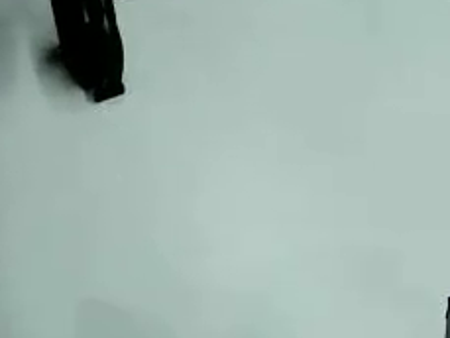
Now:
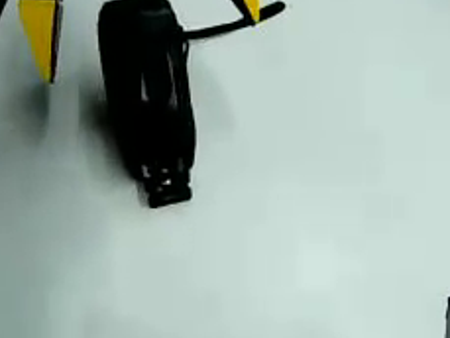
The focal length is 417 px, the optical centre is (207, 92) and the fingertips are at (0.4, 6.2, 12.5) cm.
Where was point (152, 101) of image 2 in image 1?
[91, 21]
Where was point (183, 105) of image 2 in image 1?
[113, 31]
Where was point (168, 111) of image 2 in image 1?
[102, 30]
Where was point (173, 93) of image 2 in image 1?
[105, 18]
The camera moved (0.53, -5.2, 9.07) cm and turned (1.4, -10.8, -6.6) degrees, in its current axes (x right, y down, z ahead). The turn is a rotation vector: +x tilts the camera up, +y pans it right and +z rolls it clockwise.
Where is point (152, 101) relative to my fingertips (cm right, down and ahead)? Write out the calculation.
In image 1: (91, 21)
Lens distortion: small
With the camera's turn undone = (91, 21) rotated by (-1.4, 10.8, 6.6) degrees = (180, 26)
Parallax in y = 26 - 101 = -75 px
Pixels from centre = 26 - 92 = -66 px
Depth = (focal length · move down - pixels from centre · move ahead) / parallax = (417 · (-5.2) - (-66) · 9.07) / (-75) = (-2168.4 - (-598.62)) / (-75) = -1569.78 / (-75) = 20.9 cm
Right of the camera = (x - centre x) · depth / focal length = (152 - 207) · 20.9 / 417 = -2.8 cm
Down from the camera = (y - centre y) · depth / focal length = (101 - 92) · 20.9 / 417 = 0.5 cm
Offset = (right, down, depth) - fingertips = (-2.8, 0.5, 20.9) - (0.4, 6.2, 12.5) = (-3.2, -5.7, 8.4) cm
Between the fingers? no
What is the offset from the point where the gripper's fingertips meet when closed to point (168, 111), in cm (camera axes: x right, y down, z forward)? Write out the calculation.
In image 1: (102, 30)
Lens distortion: small
With the camera's turn undone = (102, 30) rotated by (-1.4, 10.8, 6.6) degrees = (190, 35)
Parallax in y = 35 - 111 = -76 px
Pixels from centre = 35 - 92 = -57 px
Depth = (focal length · move down - pixels from centre · move ahead) / parallax = (417 · (-5.2) - (-57) · 9.07) / (-76) = (-2168.4 - (-516.99)) / (-76) = -1651.41 / (-76) = 21.7 cm
Right of the camera = (x - centre x) · depth / focal length = (168 - 207) · 21.7 / 417 = -2.0 cm
Down from the camera = (y - centre y) · depth / focal length = (111 - 92) · 21.7 / 417 = 1.0 cm
Offset = (right, down, depth) - fingertips = (-2.0, 1.0, 21.7) - (0.4, 6.2, 12.5) = (-2.4, -5.2, 9.2) cm
Between the fingers? no
